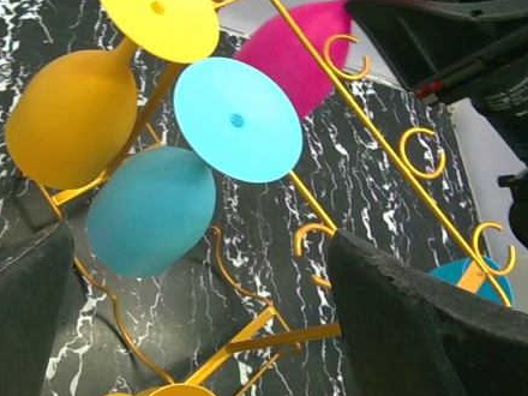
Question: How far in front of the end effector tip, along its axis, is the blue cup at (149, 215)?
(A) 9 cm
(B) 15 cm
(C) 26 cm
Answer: A

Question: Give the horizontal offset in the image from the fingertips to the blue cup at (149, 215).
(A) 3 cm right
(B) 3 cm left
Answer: B

